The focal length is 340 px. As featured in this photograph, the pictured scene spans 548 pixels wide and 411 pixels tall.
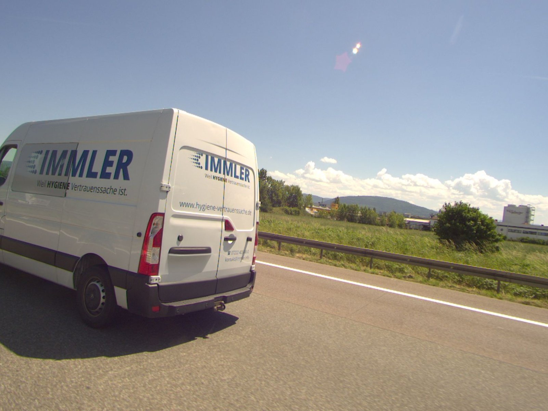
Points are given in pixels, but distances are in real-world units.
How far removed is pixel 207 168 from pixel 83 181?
6.09 feet

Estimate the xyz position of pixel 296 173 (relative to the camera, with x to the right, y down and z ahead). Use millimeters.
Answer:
(259, -365, 4069)

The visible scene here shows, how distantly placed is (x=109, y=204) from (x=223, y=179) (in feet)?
5.01

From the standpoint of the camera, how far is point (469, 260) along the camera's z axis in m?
13.9

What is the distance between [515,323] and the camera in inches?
280

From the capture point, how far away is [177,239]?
3.09m

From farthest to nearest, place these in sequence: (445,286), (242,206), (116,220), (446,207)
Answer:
(446,207)
(445,286)
(116,220)
(242,206)

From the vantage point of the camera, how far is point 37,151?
478 centimetres

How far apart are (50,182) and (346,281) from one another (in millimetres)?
7887

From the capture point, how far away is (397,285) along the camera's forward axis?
10.2 meters

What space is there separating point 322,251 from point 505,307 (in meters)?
6.32

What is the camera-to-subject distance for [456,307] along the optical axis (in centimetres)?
839

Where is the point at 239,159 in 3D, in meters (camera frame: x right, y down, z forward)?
(-0.31, -0.40, 3.02)

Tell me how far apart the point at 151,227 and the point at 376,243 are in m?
14.2

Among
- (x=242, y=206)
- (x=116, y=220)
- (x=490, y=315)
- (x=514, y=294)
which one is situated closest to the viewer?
(x=242, y=206)

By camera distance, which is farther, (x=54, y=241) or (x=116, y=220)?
(x=54, y=241)

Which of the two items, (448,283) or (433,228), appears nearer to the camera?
(448,283)

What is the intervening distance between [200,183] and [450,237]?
52.5 feet

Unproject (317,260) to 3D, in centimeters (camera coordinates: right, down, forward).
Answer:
(170, 208, 1326)

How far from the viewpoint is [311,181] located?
4.40 meters

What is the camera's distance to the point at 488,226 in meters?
16.0

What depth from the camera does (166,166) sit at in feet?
11.0

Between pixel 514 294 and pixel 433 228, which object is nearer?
pixel 514 294
